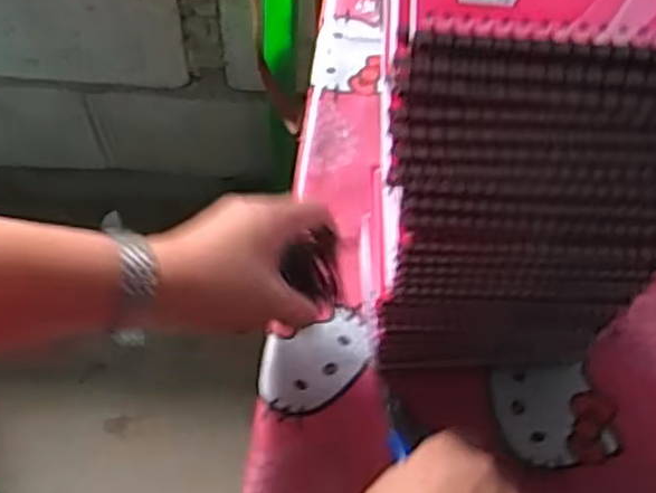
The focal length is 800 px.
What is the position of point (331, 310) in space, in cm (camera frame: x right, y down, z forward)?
(0.2, 4.1, 51.6)

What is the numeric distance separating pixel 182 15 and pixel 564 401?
28.34 inches

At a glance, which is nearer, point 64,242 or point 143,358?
point 64,242

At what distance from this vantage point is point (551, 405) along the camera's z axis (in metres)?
0.496

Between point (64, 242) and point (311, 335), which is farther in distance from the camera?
point (311, 335)

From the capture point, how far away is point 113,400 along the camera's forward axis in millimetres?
1220

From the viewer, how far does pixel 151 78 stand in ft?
3.595

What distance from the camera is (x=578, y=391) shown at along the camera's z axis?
50.0 cm

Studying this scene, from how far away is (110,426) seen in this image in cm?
120.7

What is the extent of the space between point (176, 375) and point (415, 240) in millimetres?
926

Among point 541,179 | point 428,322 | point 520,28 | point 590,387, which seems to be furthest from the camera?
point 590,387

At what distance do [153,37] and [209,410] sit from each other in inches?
21.88

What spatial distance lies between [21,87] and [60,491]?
58.4 cm

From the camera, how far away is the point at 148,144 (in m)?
1.179

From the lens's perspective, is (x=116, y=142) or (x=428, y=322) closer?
(x=428, y=322)

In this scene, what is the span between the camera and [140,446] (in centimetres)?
119.8

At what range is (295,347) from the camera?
51.1 centimetres

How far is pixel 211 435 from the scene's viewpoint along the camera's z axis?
1204 millimetres

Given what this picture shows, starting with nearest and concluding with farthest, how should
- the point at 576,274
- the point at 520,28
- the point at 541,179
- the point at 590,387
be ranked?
1. the point at 520,28
2. the point at 541,179
3. the point at 576,274
4. the point at 590,387

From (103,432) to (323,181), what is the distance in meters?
0.789

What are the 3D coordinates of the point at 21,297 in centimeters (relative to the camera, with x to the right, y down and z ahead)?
(-14.7, 2.5, 38.2)

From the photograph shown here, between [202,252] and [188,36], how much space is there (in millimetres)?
682

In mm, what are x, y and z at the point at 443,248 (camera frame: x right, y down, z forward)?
(54, 1, 375)
